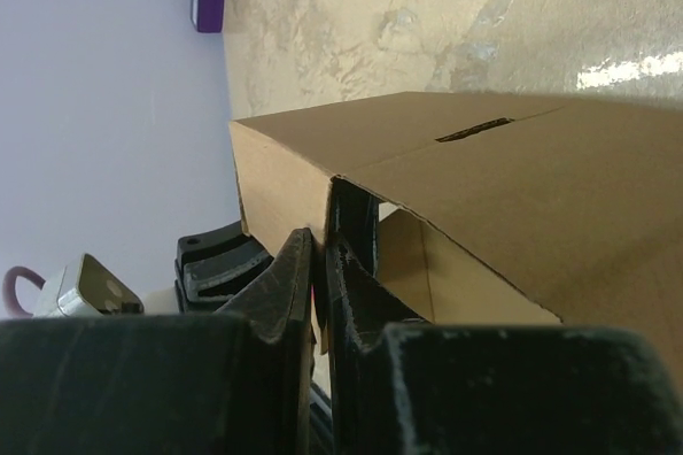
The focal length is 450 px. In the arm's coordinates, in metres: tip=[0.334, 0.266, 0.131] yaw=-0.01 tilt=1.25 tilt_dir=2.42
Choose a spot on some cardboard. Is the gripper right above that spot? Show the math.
Cardboard: pixel (541, 202)
Where the gripper would land: (571, 205)
Error right in the image ≈ 0.059 m, ignoring height (the point only appears left of the landing spot because of the viewpoint)
Error up in the image ≈ 0.024 m
Image right, in the arm's axes = (cos(yaw), sin(yaw)) = (cos(-0.01), sin(-0.01)) = (1.000, -0.010)
Image up, in the arm's axes = (-sin(yaw), cos(yaw)) = (0.010, 1.000)
Move = error right × image right + error up × image up = 0.059 × (1.000, -0.010) + 0.024 × (0.010, 1.000) = (0.059, 0.023) m
Goal = tip + move = (0.334, 0.266) + (0.059, 0.023) = (0.393, 0.289) m
Length of the move = √(0.059² + 0.023²) = 0.063 m
Lined up (within 0.02 m)? 0.063 ≥ 0.02, so no
